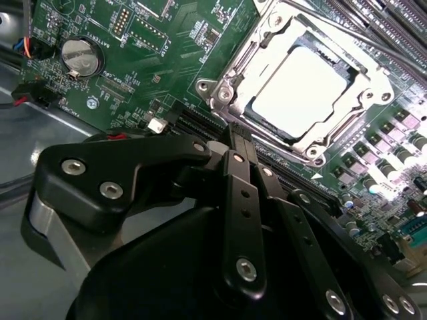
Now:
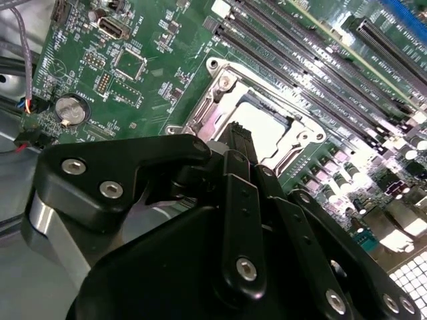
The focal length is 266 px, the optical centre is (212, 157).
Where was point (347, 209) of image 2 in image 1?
[406, 188]
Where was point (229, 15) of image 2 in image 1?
out of view
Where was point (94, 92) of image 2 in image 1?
[109, 34]
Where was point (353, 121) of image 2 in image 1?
out of view
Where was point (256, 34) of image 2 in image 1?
out of view
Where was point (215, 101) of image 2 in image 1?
[261, 46]
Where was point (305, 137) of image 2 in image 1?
[369, 95]
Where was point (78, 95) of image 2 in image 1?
[89, 38]
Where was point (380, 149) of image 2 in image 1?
out of view
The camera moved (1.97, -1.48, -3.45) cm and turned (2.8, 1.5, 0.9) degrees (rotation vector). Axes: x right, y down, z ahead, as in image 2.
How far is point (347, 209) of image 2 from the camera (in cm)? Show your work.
Same point in image 1: (406, 188)
Lens distortion: small
Corrected for the turn = (406, 188) rotated by (-2.8, -1.5, -0.9) degrees = (397, 198)
Parallax in x = 397 - 347 = 50 px
Pixels from centre = 397 - 212 = 185 px
Depth = (focal length * move right - pixels from centre * move ahead) / parallax = (266 * 1.97 - 185 * (-3.45)) / 50 = (524.02 - (-638.25)) / 50 = 1162.27 / 50 = 23.2 cm
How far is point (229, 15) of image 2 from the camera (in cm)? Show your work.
Same point in image 1: out of view, so can't triangulate
Depth ≈ 14.4 cm
